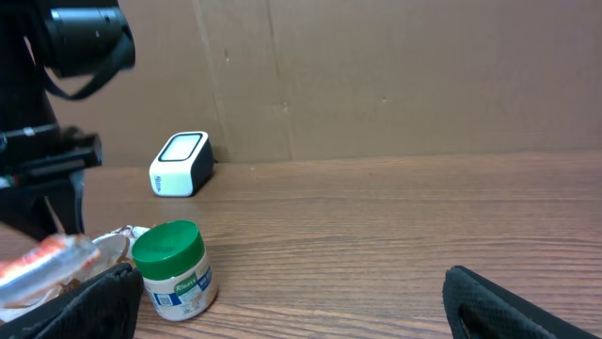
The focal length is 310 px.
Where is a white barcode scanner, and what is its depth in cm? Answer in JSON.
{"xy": [181, 162], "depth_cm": 56.5}
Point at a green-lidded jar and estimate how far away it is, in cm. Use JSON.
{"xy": [171, 268], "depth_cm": 28.5}
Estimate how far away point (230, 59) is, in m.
0.60
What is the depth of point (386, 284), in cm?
32.3
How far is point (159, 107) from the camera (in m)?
0.69
